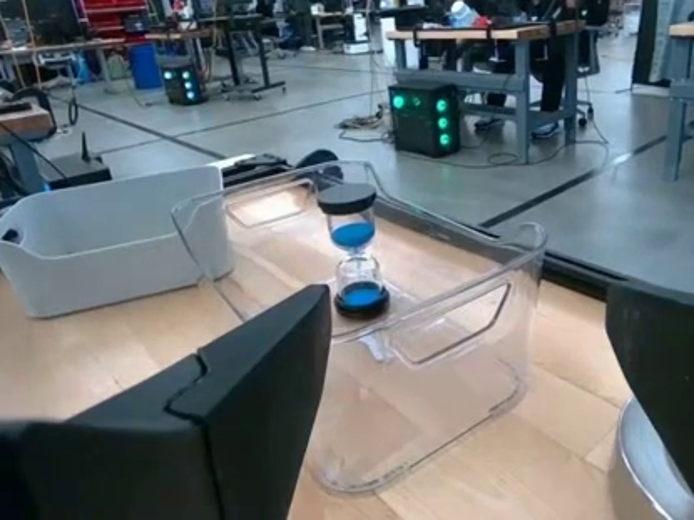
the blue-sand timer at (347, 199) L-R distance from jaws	7.0 centimetres to the left
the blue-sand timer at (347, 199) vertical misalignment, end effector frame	7.5 centimetres down
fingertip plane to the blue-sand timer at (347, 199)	29.0 centimetres
